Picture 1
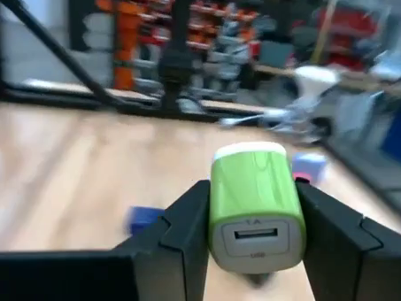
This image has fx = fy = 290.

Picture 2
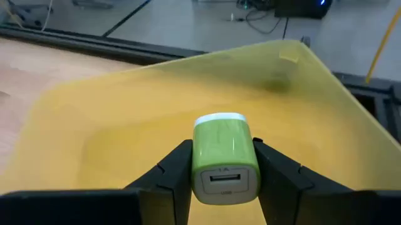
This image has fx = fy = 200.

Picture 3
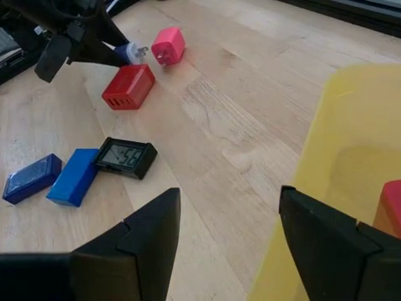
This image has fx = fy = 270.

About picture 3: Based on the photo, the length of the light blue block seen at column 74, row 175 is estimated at 64 mm.
